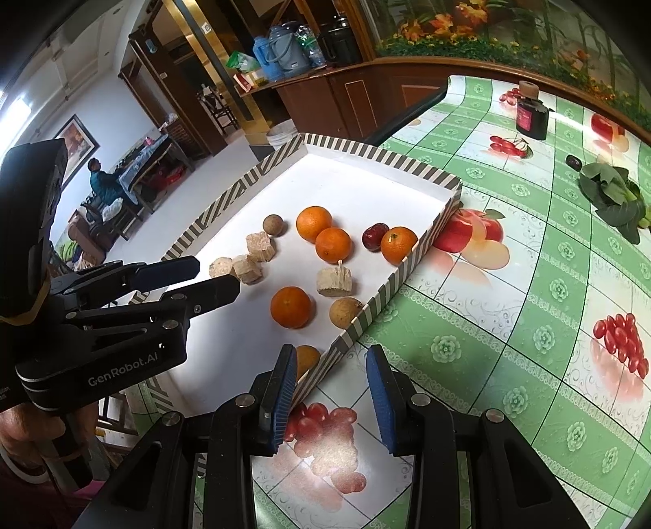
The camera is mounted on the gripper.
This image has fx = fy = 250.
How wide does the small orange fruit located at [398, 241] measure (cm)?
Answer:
Around 2.9 centimetres across.
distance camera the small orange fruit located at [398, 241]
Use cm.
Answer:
Looks like 18.2 centimetres.
